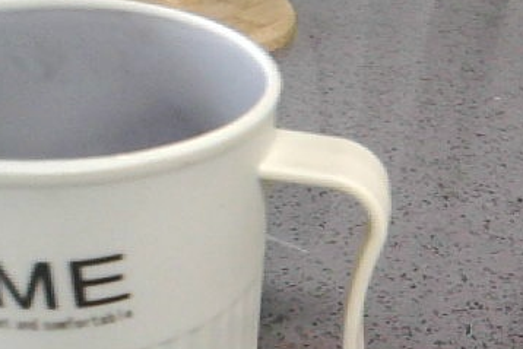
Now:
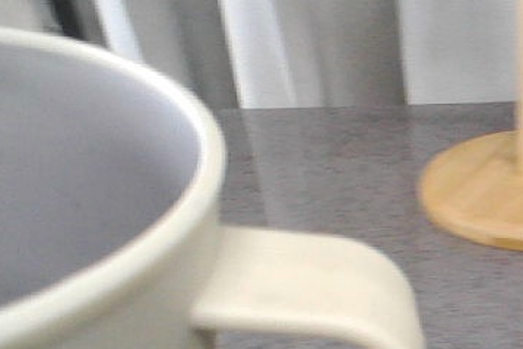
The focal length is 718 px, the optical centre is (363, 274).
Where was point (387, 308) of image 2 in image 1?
moved
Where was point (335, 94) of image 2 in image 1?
out of view
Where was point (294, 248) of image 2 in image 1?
moved
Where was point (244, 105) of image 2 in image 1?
out of view
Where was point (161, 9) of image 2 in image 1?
out of view
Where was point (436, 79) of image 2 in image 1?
out of view
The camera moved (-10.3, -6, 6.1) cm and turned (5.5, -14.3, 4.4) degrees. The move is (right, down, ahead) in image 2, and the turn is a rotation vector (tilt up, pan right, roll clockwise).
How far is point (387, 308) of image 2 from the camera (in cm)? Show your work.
Match in image 1: it moved, so can't triangulate
Depth by eye ~ 8.1 cm
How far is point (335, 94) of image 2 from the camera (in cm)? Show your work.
Match in image 1: out of view, so can't triangulate
Depth by eye ~ 56.8 cm
